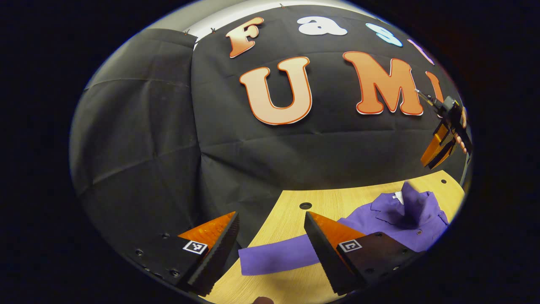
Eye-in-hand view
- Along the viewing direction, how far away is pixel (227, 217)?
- 133 mm
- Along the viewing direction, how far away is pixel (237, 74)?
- 543 mm
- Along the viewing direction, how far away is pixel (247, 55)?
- 485 mm
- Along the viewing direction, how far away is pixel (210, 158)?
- 731 mm
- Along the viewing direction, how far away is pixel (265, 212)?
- 735 mm
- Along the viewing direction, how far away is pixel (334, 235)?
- 88 mm
